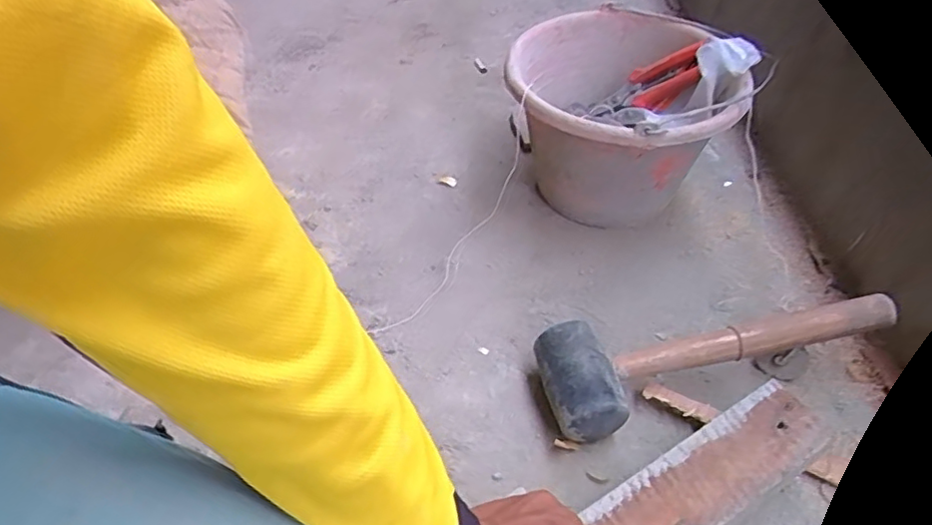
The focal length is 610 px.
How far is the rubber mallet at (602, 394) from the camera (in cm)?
53.5
